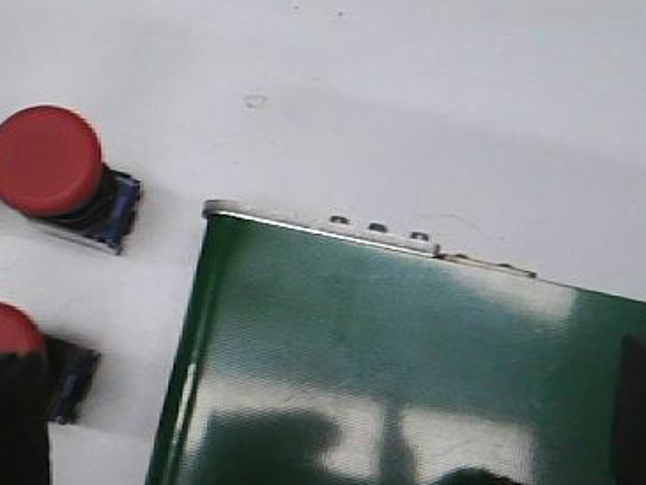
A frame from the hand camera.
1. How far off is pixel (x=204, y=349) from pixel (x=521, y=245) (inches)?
6
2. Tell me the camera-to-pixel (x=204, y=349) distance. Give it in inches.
11
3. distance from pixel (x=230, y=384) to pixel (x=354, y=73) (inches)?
6
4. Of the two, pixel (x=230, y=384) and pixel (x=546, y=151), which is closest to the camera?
pixel (x=230, y=384)
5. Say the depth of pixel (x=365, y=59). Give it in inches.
15
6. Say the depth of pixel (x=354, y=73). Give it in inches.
15
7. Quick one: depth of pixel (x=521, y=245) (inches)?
14
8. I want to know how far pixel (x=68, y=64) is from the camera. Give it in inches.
15
